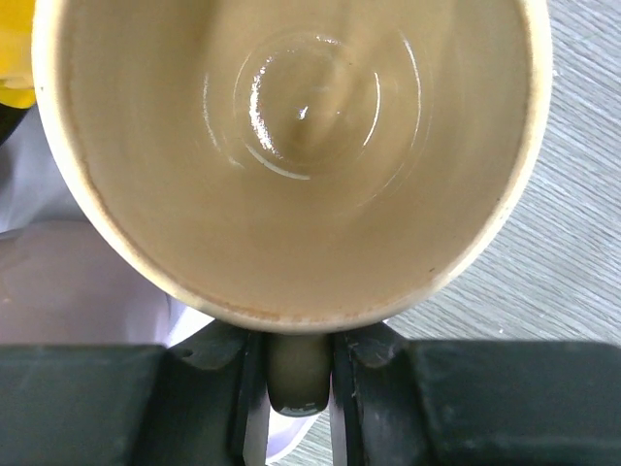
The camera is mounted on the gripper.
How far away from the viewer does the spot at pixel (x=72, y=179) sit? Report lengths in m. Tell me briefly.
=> 0.072 metres or so.
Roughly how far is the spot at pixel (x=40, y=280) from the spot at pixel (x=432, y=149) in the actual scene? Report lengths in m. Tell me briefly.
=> Somewhere around 0.121 metres.
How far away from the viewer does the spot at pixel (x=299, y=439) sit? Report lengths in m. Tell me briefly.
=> Approximately 0.187 metres.
